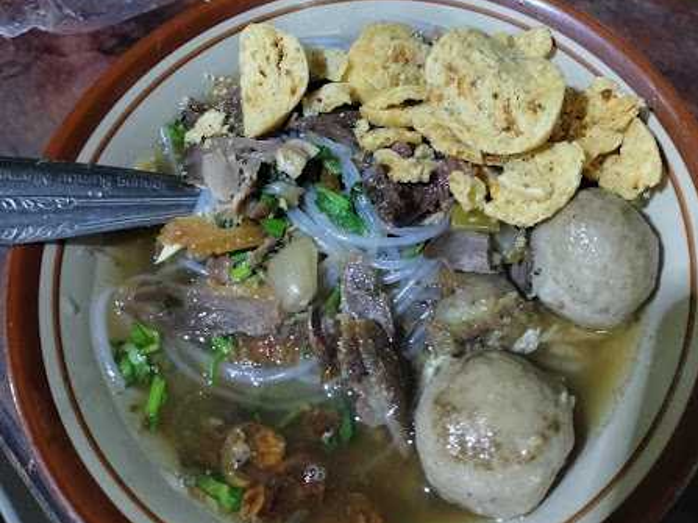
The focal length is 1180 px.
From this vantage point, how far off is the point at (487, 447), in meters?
It's about 0.290 m away.

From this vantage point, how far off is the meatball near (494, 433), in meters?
It's about 0.290 m away.

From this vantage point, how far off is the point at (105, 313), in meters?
It's about 0.319 m away.

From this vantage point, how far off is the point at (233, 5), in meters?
It's about 0.359 m away.

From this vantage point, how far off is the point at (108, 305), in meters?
It's about 0.322 m away.

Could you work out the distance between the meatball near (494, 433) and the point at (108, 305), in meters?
~0.111 m

